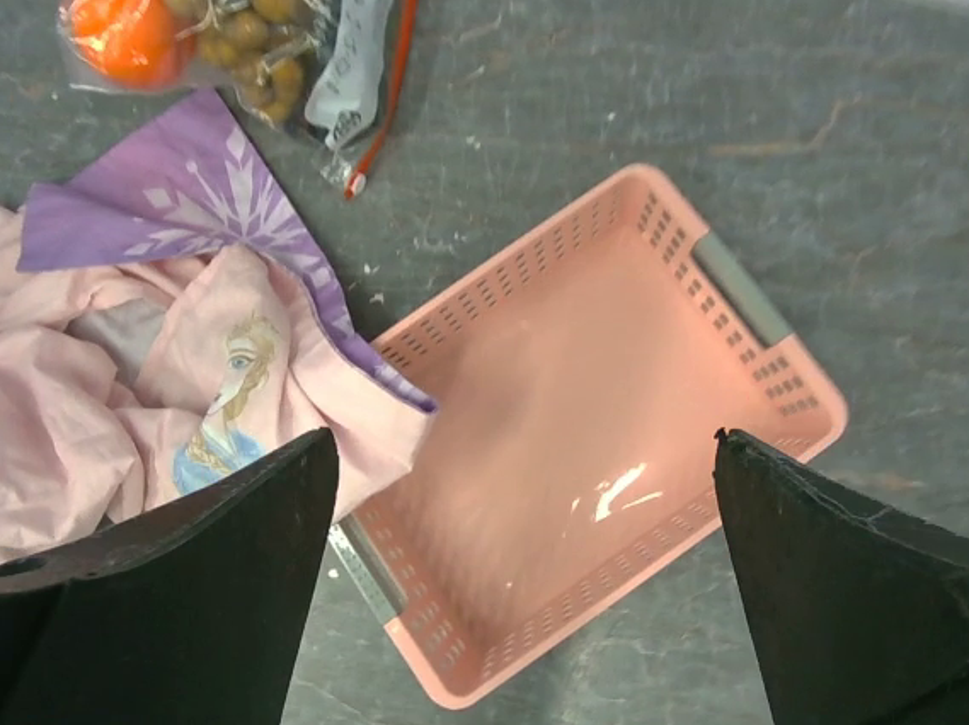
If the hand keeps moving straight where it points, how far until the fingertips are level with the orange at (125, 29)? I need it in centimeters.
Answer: 35.0 cm
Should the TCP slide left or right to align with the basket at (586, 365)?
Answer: right
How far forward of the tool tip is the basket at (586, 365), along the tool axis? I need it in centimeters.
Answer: 22.1 cm
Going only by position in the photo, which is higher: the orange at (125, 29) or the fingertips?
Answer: the orange at (125, 29)
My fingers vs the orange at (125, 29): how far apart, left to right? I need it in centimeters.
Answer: left 25.6 cm
